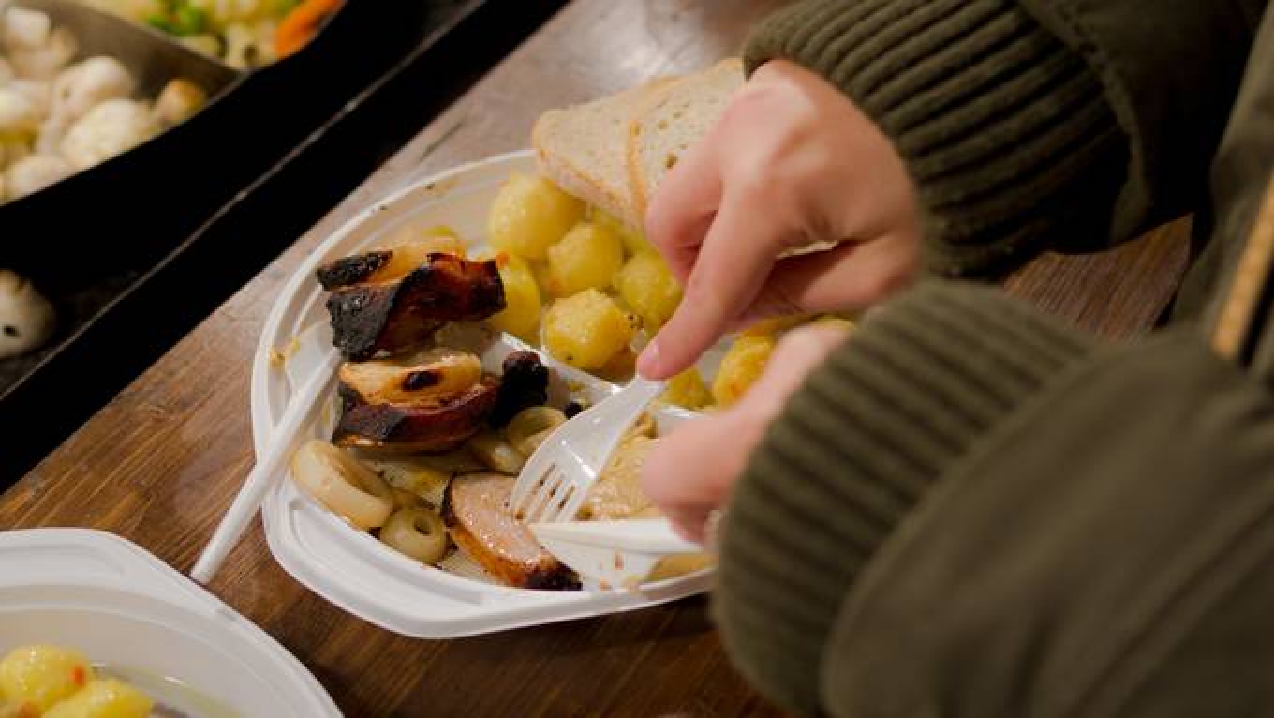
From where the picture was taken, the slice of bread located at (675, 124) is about 705 mm away.
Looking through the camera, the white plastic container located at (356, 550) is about 600 mm away.
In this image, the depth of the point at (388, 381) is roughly 624 mm.
